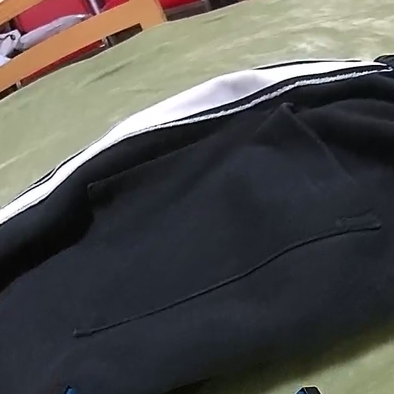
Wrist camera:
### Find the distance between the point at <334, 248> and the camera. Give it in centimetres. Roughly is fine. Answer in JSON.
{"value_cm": 17}

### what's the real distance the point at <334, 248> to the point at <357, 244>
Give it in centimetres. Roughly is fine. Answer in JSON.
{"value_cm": 1}

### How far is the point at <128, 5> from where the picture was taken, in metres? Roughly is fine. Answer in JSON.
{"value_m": 0.83}

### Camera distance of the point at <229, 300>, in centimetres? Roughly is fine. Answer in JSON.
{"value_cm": 18}

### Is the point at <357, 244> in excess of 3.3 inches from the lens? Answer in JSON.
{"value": true}

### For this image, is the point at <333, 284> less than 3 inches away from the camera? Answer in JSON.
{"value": false}

